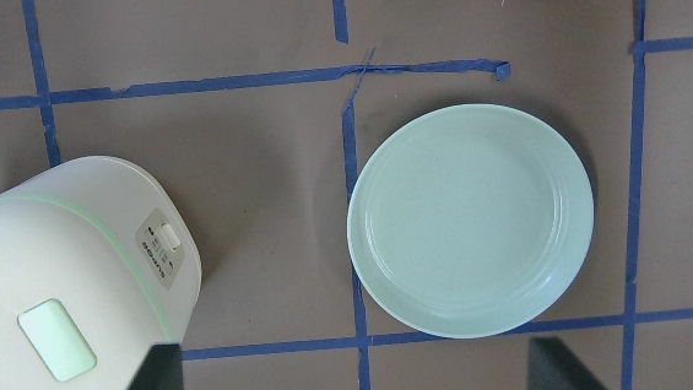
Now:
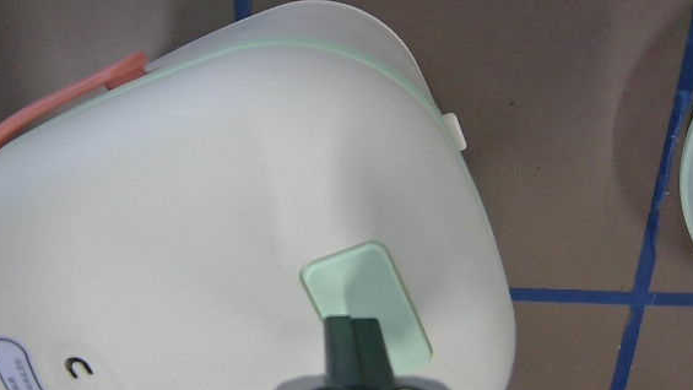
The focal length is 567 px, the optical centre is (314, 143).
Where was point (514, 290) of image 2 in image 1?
[275, 344]
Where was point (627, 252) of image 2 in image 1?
[344, 307]
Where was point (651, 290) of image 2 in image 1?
[369, 334]
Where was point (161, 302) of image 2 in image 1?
out of view
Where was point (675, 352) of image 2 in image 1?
[398, 381]
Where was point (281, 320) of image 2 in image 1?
[11, 349]
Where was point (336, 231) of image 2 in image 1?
[33, 295]
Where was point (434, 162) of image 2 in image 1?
[90, 254]
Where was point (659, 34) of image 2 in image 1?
[326, 159]
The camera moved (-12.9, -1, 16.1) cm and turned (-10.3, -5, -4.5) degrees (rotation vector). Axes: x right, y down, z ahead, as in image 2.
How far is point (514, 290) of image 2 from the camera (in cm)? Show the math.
Same point in image 1: (275, 344)
Lens distortion: small
With the camera's turn undone = (275, 344) rotated by (10.3, 5, 4.5) degrees = (314, 233)
Parallax in x = 314 - 514 = -200 px
Pixels from centre = 314 - 314 = 0 px
Depth = (focal length * move right - pixels from centre * move ahead) / parallax = (567 * (-12.9) - 0 * 16.1) / (-200) = (-7314.3 - 0) / (-200) = -7314.3 / (-200) = 36.6 cm
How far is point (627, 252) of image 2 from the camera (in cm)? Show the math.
Same point in image 1: (344, 307)
Lens distortion: small
With the camera's turn undone = (344, 307) rotated by (10.3, 5, 4.5) degrees = (383, 205)
Parallax in x = 383 - 627 = -244 px
Pixels from centre = 383 - 314 = 69 px
Depth = (focal length * move right - pixels from centre * move ahead) / parallax = (567 * (-12.9) - 69 * 16.1) / (-244) = (-7314.3 - 1110.9) / (-244) = -8425.2 / (-244) = 34.5 cm
